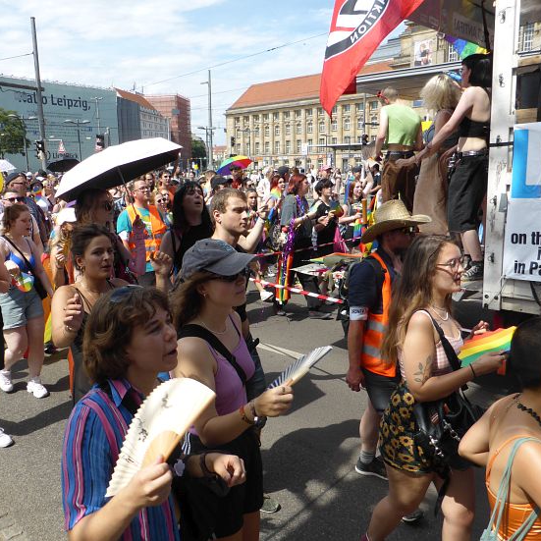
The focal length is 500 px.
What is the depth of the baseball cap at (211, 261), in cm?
187.1
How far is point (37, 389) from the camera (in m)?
4.460
